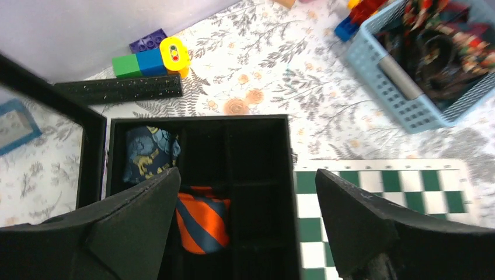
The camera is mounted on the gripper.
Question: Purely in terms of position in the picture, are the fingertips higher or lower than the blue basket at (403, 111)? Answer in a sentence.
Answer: The fingertips are lower in the picture.

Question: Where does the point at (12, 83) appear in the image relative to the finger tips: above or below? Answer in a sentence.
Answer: In the image, the point at (12, 83) is above the finger tips.

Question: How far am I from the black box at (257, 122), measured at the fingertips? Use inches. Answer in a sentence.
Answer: Measured at the fingertips, my distance to the black box at (257, 122) is 8.7 in.

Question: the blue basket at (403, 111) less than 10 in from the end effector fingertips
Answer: no

